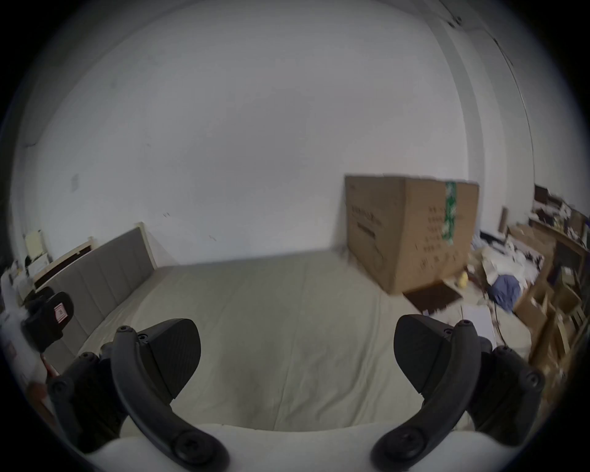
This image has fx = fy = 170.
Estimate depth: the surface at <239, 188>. 41 inches
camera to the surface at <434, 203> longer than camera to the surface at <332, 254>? no
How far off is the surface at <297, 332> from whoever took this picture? 21 inches
